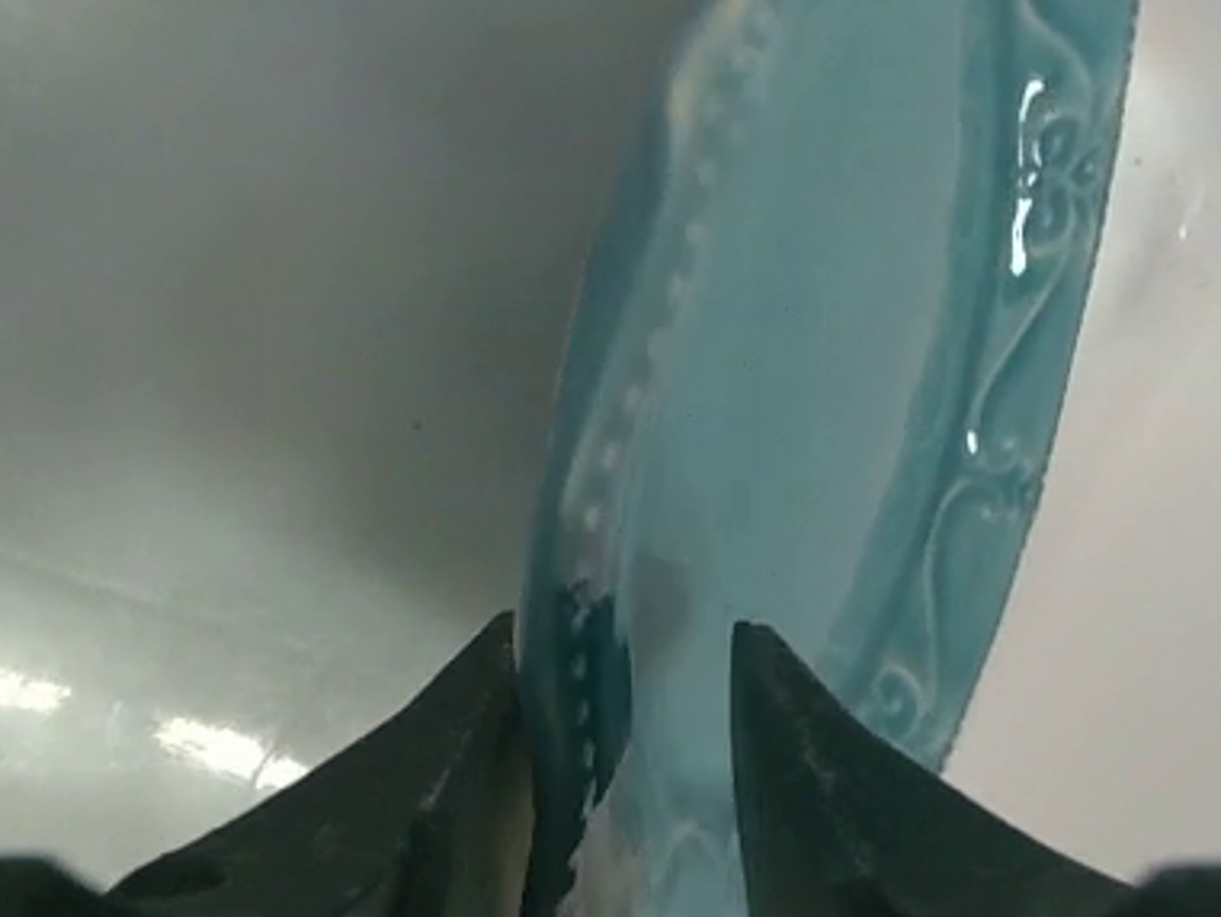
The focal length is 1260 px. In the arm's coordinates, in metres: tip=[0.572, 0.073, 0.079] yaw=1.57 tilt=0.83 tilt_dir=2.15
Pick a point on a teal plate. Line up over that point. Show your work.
Teal plate: at (834, 296)
Where the gripper would land: (399, 498)
Offset right in the picture: about 0.068 m
Offset up in the picture: about 0.021 m
Picture right, in the arm's axes = (cos(yaw), sin(yaw)) = (cos(1.57), sin(1.57)) = (0.001, 1.000)
Picture up, in the arm's axes = (-sin(yaw), cos(yaw)) = (-1.000, 0.001)
Move = offset right * picture right + offset up * picture up = 0.068 * (0.001, 1.000) + 0.021 * (-1.000, 0.001) = (-0.021, 0.068) m
Goal = tip + move = (0.572, 0.073) + (-0.021, 0.068) = (0.551, 0.141) m
Length of the move = sqrt((-0.021)^2 + 0.068^2) = 0.071 m
Already lined up (within 0.02 m)? 0.071 >= 0.02, so no
